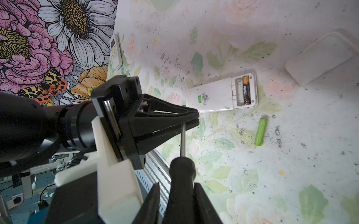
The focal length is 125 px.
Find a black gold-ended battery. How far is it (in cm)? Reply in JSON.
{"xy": [245, 90], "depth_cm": 20.7}
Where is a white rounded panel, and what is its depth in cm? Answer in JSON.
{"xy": [320, 57], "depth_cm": 16.0}
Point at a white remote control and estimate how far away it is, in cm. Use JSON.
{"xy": [213, 97], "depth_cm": 24.2}
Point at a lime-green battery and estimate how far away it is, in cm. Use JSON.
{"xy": [260, 133], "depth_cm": 20.1}
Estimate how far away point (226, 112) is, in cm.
24.4
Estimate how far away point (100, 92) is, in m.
0.11
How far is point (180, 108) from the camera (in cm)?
16.2
